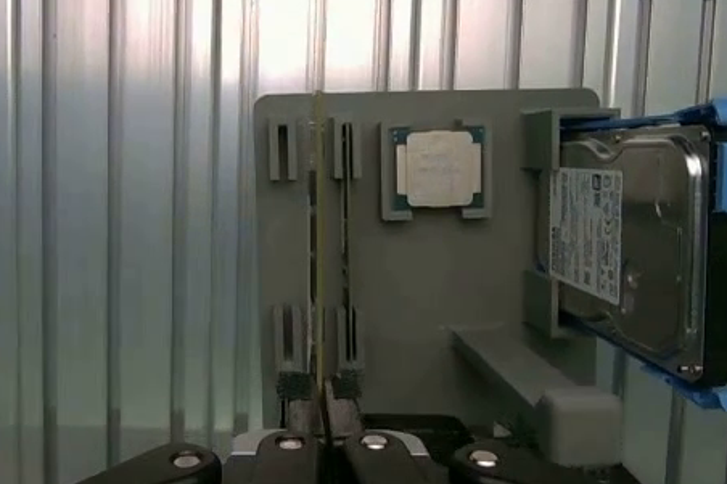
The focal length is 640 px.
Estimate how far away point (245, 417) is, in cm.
39.3
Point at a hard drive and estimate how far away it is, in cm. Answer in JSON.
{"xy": [650, 264], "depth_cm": 26.2}
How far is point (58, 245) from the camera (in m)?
0.38
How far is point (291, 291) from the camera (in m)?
0.38
